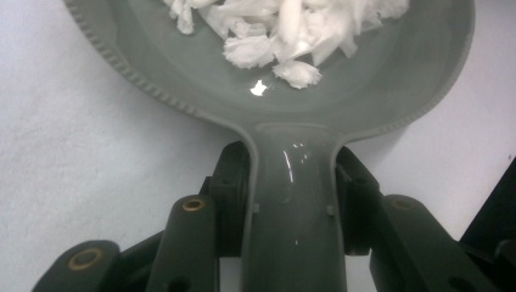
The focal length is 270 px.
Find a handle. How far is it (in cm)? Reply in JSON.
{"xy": [292, 251], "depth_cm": 7.2}
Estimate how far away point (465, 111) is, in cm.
14.8
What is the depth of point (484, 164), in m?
0.142
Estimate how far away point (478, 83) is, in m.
0.155
